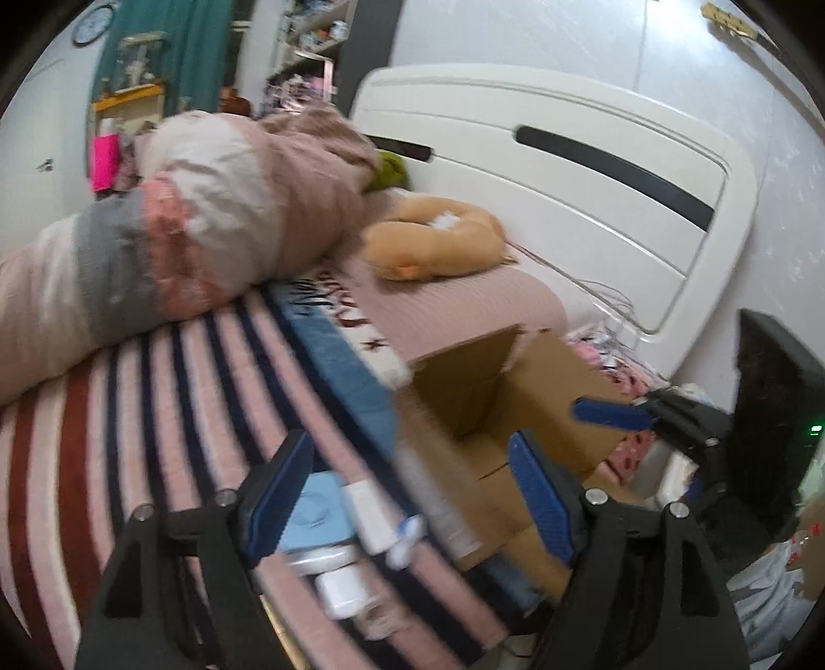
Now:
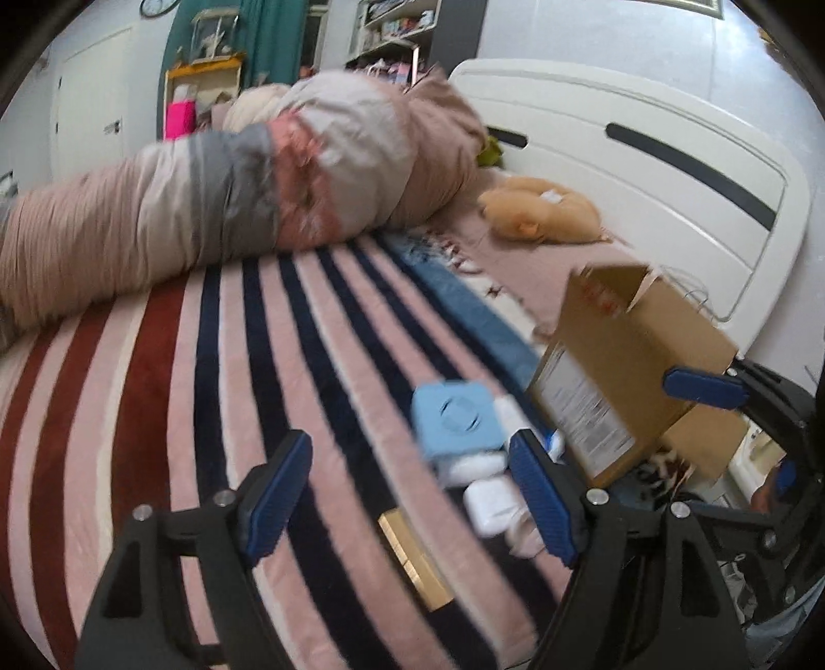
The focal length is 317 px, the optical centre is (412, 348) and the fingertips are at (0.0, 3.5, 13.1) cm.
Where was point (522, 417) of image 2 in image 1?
[379, 499]
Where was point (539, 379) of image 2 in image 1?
[405, 450]
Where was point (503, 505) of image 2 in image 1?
[351, 593]
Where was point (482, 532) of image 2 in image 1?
[335, 615]
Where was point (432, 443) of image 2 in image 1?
[286, 538]
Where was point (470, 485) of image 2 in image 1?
[321, 575]
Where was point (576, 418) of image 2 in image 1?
[443, 493]
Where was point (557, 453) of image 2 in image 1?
[414, 538]
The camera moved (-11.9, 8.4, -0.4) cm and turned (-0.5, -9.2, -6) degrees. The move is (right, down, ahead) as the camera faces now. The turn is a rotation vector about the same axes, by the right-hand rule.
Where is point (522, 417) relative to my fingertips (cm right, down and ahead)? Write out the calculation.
Match in image 1: (379, 499)
Lens distortion: too large to triangulate
Depth by eye ~ 31.8 cm
Right of the camera ~ 11.7 cm
Down from the camera ~ 7.3 cm
From the fingertips = (right, down, depth) - fingertips = (11.7, 7.3, 31.8) - (0.0, 3.5, 13.1) = (11.7, 3.8, 18.7) cm
If I closed now, would that point be between the fingertips? no
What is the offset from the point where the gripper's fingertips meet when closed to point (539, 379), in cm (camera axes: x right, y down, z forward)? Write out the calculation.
Match in image 1: (405, 450)
Lens distortion: too large to triangulate
Depth by eye ~ 33.3 cm
Right of the camera ~ 14.2 cm
Down from the camera ~ 3.4 cm
From the fingertips = (right, down, depth) - fingertips = (14.2, 3.4, 33.3) - (0.0, 3.5, 13.1) = (14.2, -0.1, 20.2) cm
If I closed now, would that point be between the fingertips? no
